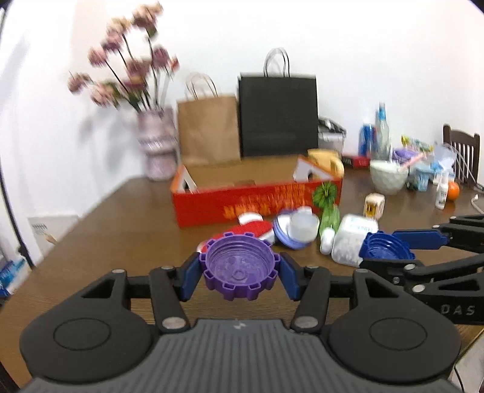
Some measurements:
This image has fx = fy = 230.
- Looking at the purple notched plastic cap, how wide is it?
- 4.6 centimeters
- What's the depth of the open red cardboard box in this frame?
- 40.2 centimeters
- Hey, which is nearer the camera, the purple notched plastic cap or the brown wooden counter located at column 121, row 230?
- the purple notched plastic cap
